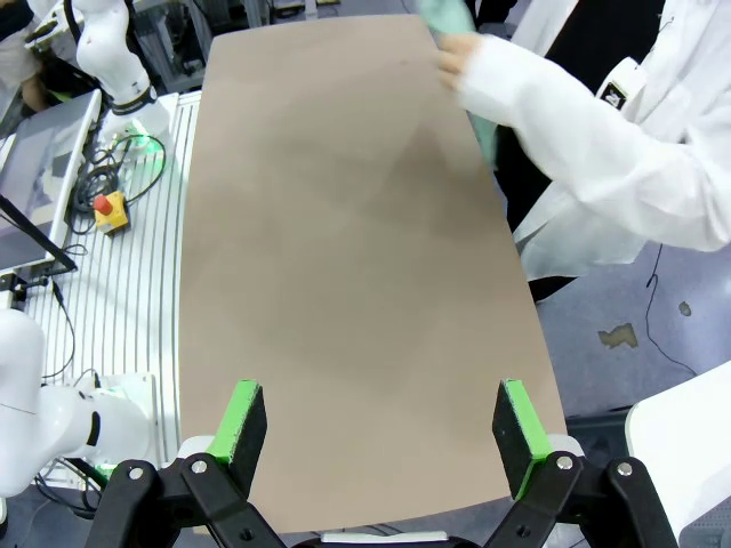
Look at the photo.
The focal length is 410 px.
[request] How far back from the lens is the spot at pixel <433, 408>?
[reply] 60.1 cm.
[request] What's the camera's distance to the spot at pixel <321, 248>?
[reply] 70.6 cm.
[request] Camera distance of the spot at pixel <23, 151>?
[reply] 93.2 cm.
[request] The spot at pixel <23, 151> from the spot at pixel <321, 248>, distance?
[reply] 110.0 cm.
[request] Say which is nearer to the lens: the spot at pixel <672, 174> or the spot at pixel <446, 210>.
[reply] The spot at pixel <672, 174>.
